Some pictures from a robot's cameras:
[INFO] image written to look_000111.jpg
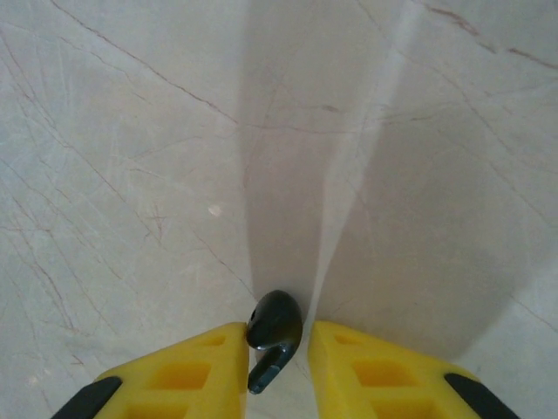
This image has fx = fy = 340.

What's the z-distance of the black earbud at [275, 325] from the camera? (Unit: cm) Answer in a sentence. The camera sees the black earbud at [275, 325] at a depth of 8.5 cm.
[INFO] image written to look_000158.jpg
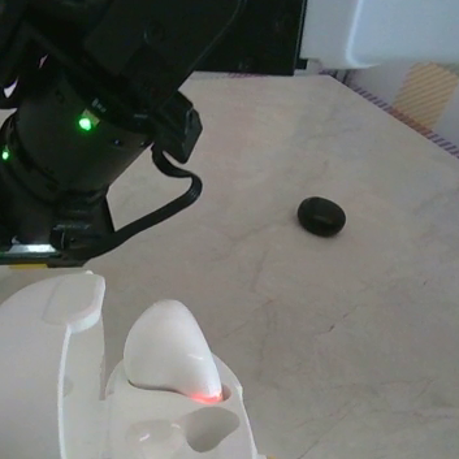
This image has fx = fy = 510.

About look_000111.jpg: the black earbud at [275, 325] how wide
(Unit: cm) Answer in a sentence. The true width of the black earbud at [275, 325] is 1.4 cm.
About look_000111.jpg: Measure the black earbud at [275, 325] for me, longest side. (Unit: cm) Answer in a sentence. The object referred to as the black earbud at [275, 325] is roughly 2.3 cm long.
